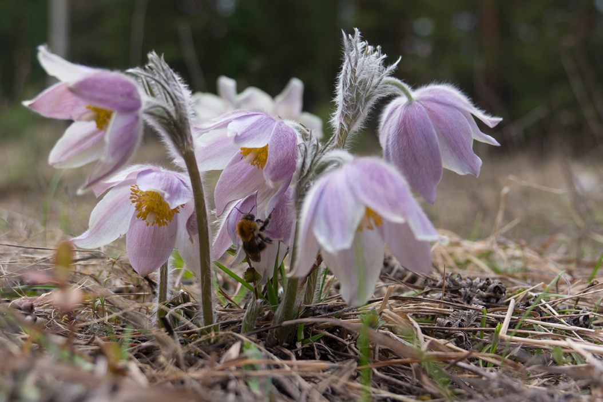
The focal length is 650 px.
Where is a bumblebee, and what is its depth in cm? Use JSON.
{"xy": [253, 235], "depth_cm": 20.3}
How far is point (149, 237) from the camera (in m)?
0.219
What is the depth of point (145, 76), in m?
0.194
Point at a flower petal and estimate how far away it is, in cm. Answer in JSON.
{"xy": [412, 146], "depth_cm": 21.6}
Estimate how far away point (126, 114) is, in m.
0.181
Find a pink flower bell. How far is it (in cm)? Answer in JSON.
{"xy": [362, 226], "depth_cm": 19.4}
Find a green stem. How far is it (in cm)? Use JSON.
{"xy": [202, 237], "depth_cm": 20.4}
